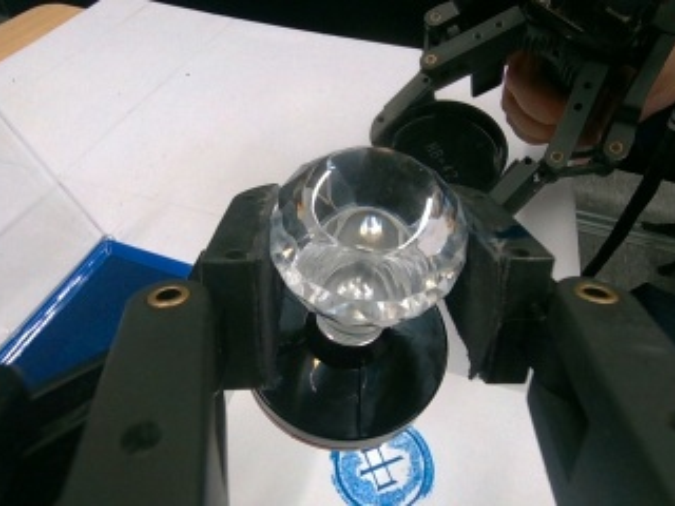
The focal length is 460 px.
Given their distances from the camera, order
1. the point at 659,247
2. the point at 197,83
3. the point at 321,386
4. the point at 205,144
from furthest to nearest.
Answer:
the point at 659,247 → the point at 197,83 → the point at 205,144 → the point at 321,386

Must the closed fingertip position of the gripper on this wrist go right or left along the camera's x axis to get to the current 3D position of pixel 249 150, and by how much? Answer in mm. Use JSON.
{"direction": "left", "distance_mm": 69}

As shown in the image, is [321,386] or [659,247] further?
[659,247]

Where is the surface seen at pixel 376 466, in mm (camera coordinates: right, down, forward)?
(17, 93, 198)

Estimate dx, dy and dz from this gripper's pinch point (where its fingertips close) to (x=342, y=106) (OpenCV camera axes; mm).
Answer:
(0, -118, 276)

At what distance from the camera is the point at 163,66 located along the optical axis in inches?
16.34

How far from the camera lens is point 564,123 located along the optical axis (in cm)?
19.1

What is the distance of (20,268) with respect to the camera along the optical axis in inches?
9.83

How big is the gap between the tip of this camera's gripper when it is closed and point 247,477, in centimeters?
13.7

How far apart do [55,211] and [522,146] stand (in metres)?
0.33

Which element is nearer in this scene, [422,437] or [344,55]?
[422,437]

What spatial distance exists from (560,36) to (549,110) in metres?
0.04

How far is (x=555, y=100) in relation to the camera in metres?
0.23

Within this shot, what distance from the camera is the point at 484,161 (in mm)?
201

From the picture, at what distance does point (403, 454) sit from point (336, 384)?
121mm

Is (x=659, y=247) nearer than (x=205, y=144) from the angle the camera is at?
No

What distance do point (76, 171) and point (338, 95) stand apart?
0.700ft

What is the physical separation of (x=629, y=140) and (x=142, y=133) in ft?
1.04

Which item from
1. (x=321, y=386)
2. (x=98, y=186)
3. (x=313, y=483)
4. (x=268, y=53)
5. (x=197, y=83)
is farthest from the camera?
(x=268, y=53)

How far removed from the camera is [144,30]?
1.511 ft

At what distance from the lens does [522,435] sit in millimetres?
211

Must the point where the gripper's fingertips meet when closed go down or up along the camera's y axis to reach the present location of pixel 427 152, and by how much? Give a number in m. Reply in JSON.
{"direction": "up", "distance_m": 0.041}

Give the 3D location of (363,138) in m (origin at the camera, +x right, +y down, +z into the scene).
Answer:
(0.020, -0.089, 0.356)

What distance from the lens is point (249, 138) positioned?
1.148 ft

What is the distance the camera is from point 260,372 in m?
0.08

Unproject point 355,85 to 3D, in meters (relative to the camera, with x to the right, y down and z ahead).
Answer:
(0.016, -0.149, 0.408)

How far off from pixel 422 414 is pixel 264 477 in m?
0.08
